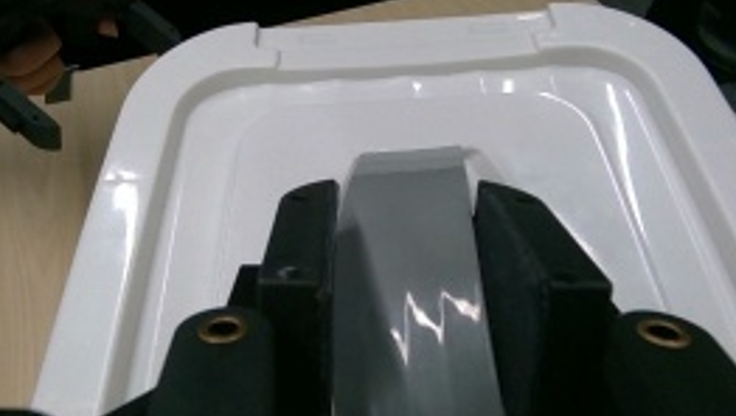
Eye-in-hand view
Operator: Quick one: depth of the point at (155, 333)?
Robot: ~128 mm.
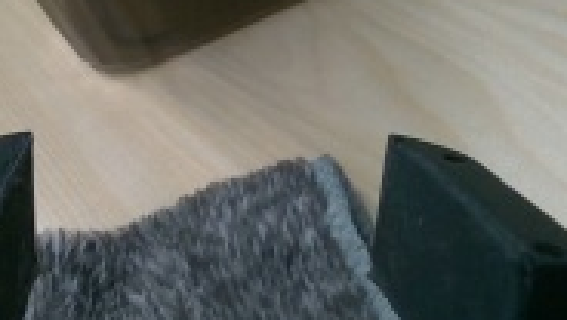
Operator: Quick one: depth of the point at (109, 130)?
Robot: ~222 mm.
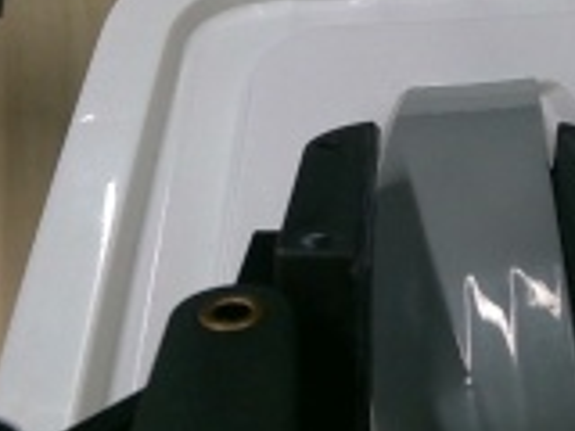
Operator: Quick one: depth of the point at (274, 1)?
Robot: ~182 mm.
